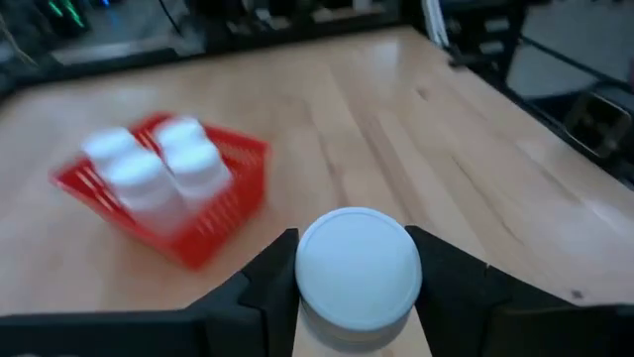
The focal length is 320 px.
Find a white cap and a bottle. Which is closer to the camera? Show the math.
White cap: pixel (358, 262), depth ≈ 8.5 cm
Bottle: pixel (137, 178), depth ≈ 22.1 cm
Comparison: 8.5 < 22.1
Closer: white cap
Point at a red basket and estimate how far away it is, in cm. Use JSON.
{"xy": [190, 247], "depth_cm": 22.4}
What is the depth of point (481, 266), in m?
0.075
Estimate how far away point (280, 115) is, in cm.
40.0
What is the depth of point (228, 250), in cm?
25.2
